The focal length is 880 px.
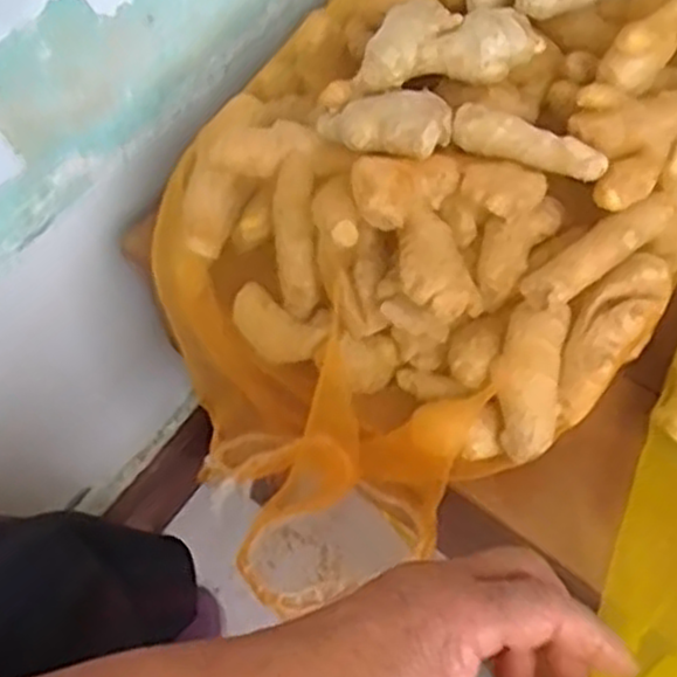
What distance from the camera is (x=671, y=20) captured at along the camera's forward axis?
0.489m

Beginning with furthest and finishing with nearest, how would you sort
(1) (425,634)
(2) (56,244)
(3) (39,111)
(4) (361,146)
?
1. (2) (56,244)
2. (3) (39,111)
3. (4) (361,146)
4. (1) (425,634)

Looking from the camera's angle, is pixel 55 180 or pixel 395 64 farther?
pixel 55 180

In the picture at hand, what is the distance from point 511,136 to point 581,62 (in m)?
0.084

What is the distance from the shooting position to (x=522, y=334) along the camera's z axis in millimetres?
456

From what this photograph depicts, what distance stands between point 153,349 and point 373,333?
0.310 m

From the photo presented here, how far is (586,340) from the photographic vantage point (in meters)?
0.456

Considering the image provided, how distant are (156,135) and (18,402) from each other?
0.715 feet

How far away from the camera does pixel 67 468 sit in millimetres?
725

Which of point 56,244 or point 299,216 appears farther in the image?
point 56,244

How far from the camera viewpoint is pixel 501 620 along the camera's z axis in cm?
30.4

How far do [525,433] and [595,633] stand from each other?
13.9 cm

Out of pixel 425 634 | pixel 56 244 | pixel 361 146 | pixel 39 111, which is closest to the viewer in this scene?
pixel 425 634

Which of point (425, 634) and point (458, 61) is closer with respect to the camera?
point (425, 634)

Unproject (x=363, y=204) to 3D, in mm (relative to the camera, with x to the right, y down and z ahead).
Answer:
(13, -70, 454)

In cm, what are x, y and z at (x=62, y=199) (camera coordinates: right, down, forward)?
(-18.8, -9.5, 59.2)

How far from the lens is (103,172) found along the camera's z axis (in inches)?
24.11

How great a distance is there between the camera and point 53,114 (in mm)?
542

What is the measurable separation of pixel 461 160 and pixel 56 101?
256 millimetres

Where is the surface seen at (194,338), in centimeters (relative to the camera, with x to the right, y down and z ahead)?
(-9.2, 0.0, 56.1)

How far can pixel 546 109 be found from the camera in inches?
20.37

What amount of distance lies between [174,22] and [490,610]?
45.4 centimetres

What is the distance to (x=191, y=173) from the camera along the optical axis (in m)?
0.520
